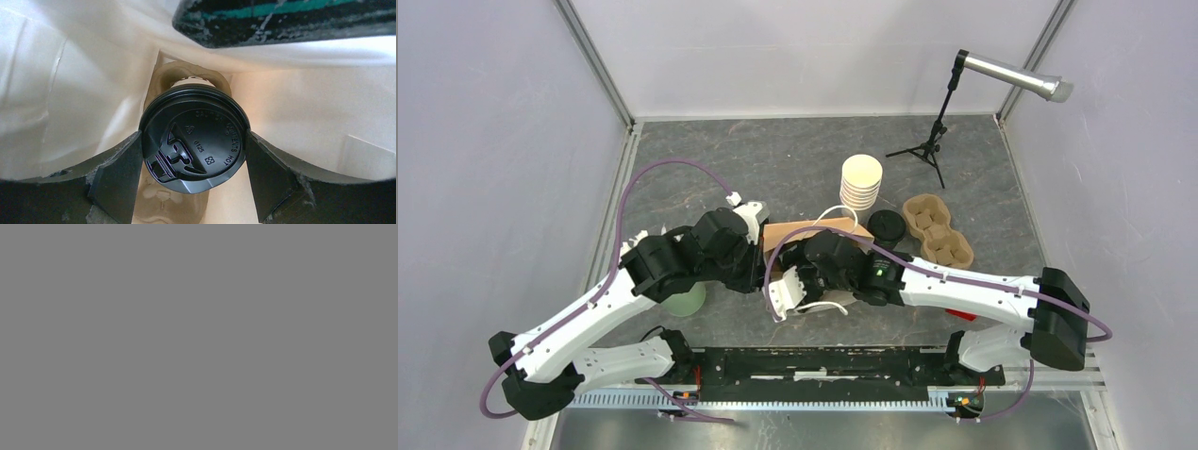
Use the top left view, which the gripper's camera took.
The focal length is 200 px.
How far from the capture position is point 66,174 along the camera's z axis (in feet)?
0.24

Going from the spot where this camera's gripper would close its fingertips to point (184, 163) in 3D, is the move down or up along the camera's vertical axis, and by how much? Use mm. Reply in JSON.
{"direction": "down", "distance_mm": 21}

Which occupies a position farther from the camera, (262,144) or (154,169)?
(154,169)

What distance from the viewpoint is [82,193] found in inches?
2.58

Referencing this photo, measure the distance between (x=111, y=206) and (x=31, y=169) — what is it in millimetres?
189

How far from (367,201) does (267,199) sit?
0.06m

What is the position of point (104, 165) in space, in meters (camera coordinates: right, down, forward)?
(-0.038, 0.022, 0.083)

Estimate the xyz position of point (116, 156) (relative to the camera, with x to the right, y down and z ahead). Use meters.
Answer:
(-0.039, 0.021, 0.096)

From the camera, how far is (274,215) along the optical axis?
0.09m

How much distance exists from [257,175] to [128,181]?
0.07 meters

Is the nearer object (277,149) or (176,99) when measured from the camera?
(277,149)

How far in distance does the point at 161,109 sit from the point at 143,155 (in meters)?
0.04

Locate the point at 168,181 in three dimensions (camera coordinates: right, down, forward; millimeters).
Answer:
(-22, 52, 151)

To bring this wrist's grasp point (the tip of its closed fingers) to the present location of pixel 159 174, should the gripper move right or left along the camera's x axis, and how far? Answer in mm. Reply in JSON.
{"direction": "left", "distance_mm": 26}

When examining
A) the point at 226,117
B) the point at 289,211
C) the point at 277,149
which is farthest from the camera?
the point at 226,117

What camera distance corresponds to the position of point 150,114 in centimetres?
14.2

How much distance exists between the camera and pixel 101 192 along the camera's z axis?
79 mm

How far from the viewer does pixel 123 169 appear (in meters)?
0.10

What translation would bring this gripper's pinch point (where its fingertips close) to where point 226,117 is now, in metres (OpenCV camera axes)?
(0.021, -0.014, -0.010)

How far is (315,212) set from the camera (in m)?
0.06

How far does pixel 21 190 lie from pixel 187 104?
101 mm

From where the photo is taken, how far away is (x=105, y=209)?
8.2 cm

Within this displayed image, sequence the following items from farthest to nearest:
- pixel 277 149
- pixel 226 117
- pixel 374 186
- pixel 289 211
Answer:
1. pixel 226 117
2. pixel 277 149
3. pixel 289 211
4. pixel 374 186

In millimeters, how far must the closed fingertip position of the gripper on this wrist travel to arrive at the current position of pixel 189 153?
14

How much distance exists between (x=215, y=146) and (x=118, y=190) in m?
0.07

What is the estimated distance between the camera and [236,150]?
0.473 ft

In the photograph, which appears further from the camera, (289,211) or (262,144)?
(262,144)
